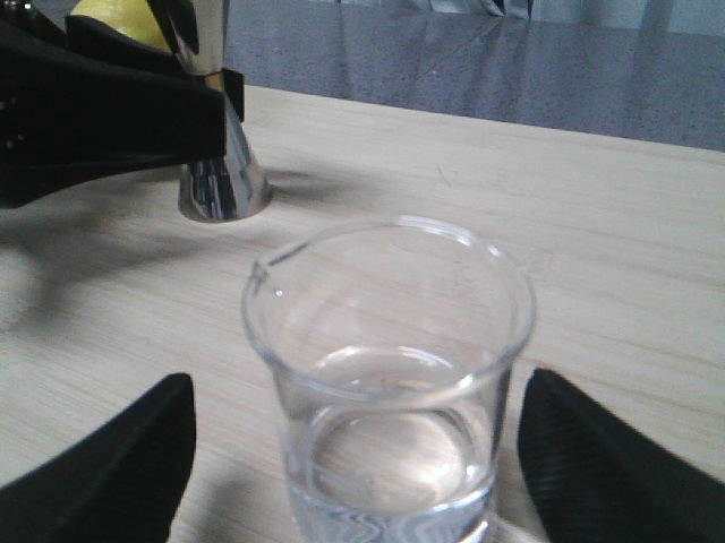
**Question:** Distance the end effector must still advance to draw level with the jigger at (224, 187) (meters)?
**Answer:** ~0.124 m.

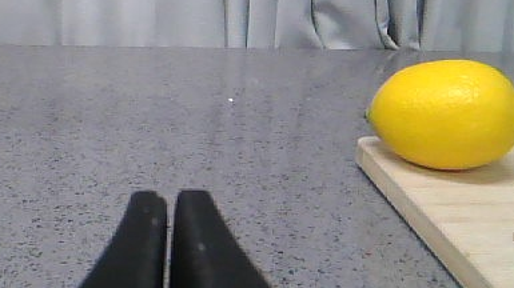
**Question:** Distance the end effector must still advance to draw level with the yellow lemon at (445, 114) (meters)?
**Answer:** ~0.242 m.

